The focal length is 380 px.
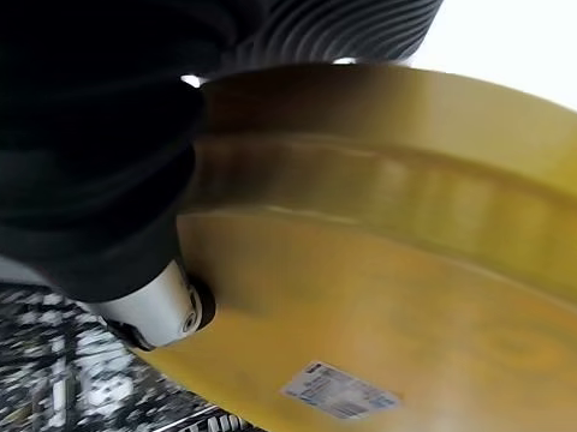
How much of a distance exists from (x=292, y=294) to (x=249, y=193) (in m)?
0.05

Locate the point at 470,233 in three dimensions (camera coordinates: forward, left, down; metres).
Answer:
(0.064, -0.030, 0.003)

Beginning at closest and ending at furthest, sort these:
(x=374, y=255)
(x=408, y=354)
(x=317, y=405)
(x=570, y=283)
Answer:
(x=570, y=283) → (x=374, y=255) → (x=408, y=354) → (x=317, y=405)

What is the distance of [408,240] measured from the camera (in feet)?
0.21

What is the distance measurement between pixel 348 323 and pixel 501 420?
0.243ft

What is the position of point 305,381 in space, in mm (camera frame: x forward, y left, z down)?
(171, -8, 75)

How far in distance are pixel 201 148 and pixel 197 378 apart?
15.8 cm

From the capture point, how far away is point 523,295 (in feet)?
0.27

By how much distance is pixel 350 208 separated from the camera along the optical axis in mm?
67

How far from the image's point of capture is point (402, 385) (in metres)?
0.15

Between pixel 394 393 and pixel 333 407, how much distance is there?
0.04 m

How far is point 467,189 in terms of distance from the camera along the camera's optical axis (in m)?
0.07

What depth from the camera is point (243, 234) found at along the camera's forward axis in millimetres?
104

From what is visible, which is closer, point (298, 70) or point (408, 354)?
point (298, 70)

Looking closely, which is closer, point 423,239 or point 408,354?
point 423,239

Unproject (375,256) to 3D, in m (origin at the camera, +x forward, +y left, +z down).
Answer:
(0.092, -0.021, 0.010)

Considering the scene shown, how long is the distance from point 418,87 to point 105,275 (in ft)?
0.24

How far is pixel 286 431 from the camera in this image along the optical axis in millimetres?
221

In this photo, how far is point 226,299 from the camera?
0.14 metres

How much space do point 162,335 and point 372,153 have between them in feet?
0.25

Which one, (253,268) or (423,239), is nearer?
(423,239)

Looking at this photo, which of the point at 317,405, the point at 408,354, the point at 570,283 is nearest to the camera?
the point at 570,283

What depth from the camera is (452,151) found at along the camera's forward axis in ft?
0.22
